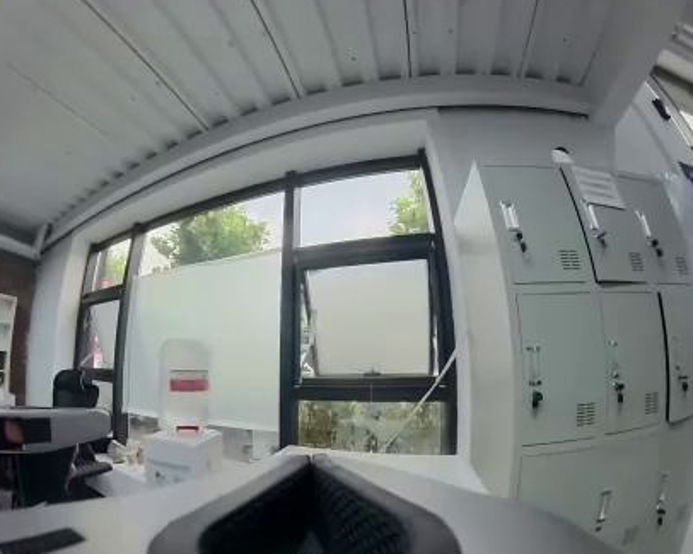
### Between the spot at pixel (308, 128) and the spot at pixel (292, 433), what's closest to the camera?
The spot at pixel (292, 433)

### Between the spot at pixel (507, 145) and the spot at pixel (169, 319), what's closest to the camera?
The spot at pixel (507, 145)

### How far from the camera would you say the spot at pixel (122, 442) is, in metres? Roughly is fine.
1.4 m

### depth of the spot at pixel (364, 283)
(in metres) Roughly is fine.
1.7 m

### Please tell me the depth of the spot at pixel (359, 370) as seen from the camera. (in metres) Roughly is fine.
1.6 m

